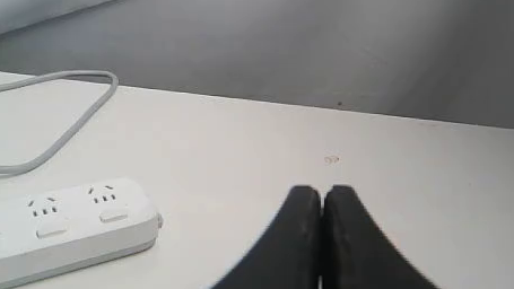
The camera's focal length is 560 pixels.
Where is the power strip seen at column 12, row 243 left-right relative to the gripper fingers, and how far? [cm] Should be 20.0 centimetres left.
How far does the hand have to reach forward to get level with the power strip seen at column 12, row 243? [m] Close to 0.219 metres.
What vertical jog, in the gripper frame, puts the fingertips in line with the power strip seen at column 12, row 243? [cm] Move the gripper 15.0 centimetres down.
